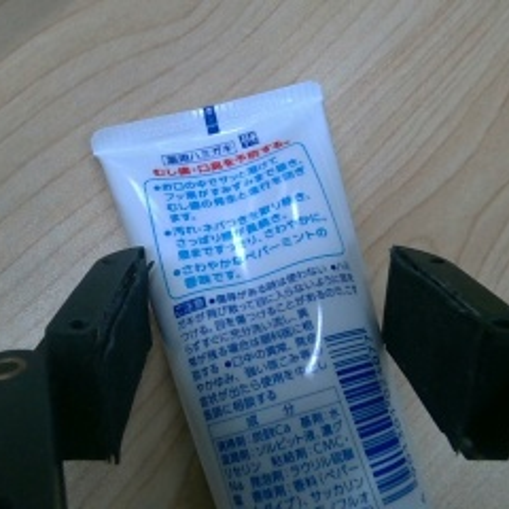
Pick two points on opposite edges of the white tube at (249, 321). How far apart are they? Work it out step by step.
Physical size ≈ 4.6 cm
Edges: (166, 343), (368, 291)
Size in the image = sqrt((368 - 166)^2 + (343 - 291)^2) = 209 px
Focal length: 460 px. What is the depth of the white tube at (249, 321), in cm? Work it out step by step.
Depth = focal length * physical size / size in the image = 460 * 4.6 / 209 = 10.1 cm
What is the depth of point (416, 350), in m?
0.086
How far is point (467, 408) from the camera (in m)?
0.073
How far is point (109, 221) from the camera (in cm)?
12.1
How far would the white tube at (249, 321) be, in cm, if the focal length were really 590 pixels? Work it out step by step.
Depth = focal length * physical size / size in the image = 590 * 4.6 / 209 = 13.0 cm
